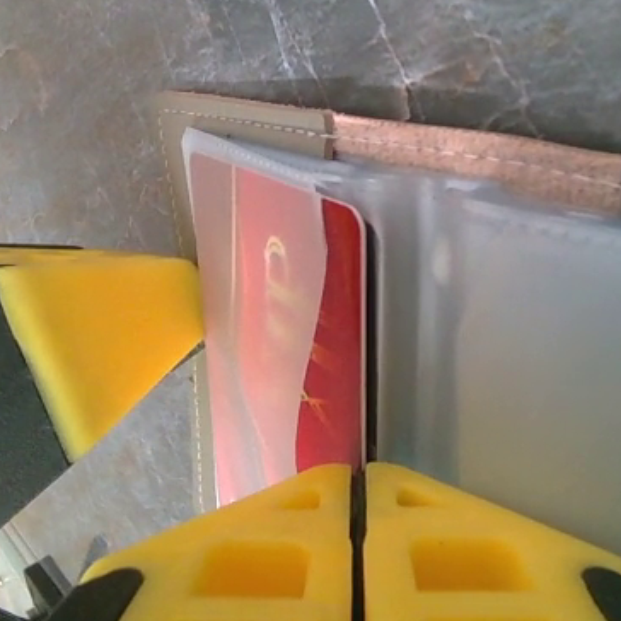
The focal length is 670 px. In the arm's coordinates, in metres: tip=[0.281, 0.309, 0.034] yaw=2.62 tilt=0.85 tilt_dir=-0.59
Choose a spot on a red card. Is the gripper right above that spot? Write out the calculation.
Red card: pixel (316, 335)
Going straight down, the gripper lands at: (406, 466)
Error right in the image ≈ -0.017 m
Error up in the image ≈ 0.016 m
Image right, in the arm's axes = (cos(yaw), sin(yaw)) = (cos(2.62), sin(2.62)) = (-0.867, 0.498)
Image up, in the arm's axes = (-sin(yaw), cos(yaw)) = (-0.498, -0.867)
Move = error right × image right + error up × image up = -0.017 × (-0.867, 0.498) + 0.016 × (-0.498, -0.867) = (0.007, -0.022) m
Target = tip + move = (0.281, 0.309) + (0.007, -0.022) = (0.288, 0.287) m
Length of the move = √(0.007² + (-0.022)²) = 0.023 m
Lined up (within 0.02 m)? 0.023 ≥ 0.02, so no
